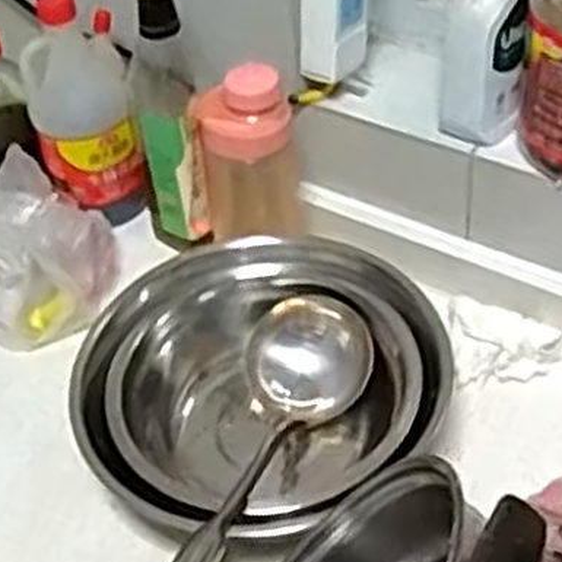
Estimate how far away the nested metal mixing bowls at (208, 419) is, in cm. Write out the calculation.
Edges: (69, 388), (452, 388)
Physical size ~ 26.0 cm
Size in the image = 452 - 69 = 383 px
Focal length ~ 1050 px
Distance = focal length * physical size / size in the image = 1050 * 26.0 / 383 = 71.3 cm
